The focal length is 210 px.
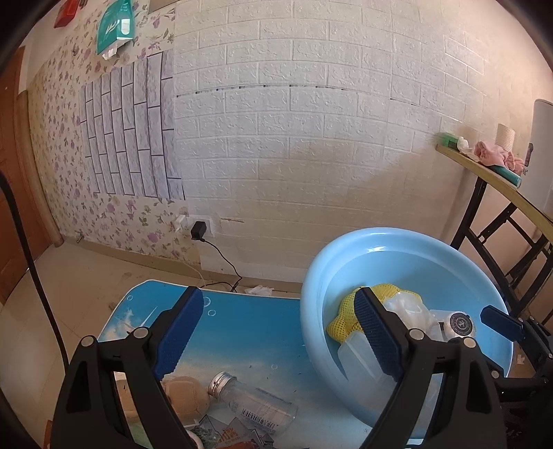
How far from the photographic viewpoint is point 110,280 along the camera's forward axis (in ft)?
3.02

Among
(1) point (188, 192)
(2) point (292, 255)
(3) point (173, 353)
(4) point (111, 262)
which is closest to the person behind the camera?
(3) point (173, 353)

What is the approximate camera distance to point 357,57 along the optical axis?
0.42 meters

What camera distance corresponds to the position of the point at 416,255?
250 millimetres

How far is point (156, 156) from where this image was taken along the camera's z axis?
68.1cm

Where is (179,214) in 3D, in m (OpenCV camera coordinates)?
(-0.410, -0.068, 0.816)

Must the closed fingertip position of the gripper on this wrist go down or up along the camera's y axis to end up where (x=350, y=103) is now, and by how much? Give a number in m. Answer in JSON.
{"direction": "up", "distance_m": 0.402}

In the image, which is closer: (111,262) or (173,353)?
(173,353)

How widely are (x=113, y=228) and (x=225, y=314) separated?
1113mm

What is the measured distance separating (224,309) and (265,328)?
63 mm

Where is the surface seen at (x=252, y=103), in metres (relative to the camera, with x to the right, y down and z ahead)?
(-0.075, -0.379, 0.548)

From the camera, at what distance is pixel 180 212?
810mm

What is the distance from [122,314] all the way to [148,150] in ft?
2.21

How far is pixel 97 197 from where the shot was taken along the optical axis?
0.84 m

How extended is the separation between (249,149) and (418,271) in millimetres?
573

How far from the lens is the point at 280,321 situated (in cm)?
25.1

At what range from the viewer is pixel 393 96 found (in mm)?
464

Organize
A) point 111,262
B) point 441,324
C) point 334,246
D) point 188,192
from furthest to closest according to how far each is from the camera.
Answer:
point 111,262 > point 188,192 > point 334,246 > point 441,324

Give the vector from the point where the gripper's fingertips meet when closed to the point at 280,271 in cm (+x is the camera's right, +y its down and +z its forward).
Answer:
(1.1, 14.2, 77.4)

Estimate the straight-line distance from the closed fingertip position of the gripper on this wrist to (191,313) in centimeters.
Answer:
5.7

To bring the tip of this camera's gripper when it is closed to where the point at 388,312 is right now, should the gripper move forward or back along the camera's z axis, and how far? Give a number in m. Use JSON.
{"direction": "back", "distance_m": 0.047}

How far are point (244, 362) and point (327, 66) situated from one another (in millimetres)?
681

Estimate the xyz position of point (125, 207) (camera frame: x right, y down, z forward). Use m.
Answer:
(-0.754, -0.114, 0.846)

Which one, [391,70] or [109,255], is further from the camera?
[109,255]

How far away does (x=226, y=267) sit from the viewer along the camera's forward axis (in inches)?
37.05

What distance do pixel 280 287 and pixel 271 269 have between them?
0.10 meters
